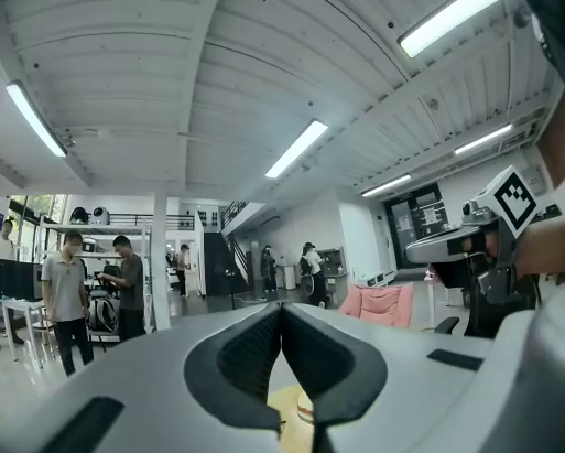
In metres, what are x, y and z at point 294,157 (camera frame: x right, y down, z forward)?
(0.159, -0.898, 2.048)

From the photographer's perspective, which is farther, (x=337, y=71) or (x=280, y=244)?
(x=280, y=244)

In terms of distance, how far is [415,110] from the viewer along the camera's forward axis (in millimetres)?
1692

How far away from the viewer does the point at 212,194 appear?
330.8 cm

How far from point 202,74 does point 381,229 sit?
546.2 centimetres

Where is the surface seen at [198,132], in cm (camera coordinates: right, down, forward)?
(-110.7, -123.9, 188.1)

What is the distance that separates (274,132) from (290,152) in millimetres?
467

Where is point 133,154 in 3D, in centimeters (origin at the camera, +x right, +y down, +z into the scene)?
(-228.7, -109.1, 191.7)

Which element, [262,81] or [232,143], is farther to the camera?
[232,143]

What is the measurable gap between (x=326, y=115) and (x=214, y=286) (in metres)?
4.920

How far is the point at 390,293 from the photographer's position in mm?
1288

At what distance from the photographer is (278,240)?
5.427 metres

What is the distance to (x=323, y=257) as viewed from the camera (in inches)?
161.65

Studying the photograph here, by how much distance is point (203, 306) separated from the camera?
127.97 inches

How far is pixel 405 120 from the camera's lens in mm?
1908

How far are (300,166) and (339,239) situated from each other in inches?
76.30

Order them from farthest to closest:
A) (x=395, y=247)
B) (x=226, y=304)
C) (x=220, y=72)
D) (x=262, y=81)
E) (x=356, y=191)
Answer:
(x=395, y=247)
(x=356, y=191)
(x=226, y=304)
(x=262, y=81)
(x=220, y=72)

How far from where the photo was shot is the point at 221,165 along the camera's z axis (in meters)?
2.715

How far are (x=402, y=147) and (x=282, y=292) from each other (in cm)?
433.6

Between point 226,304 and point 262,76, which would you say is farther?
point 226,304

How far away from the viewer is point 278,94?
1506mm

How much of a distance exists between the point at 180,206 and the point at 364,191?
20.569 feet

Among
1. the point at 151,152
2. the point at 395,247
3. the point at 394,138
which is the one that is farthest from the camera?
the point at 395,247
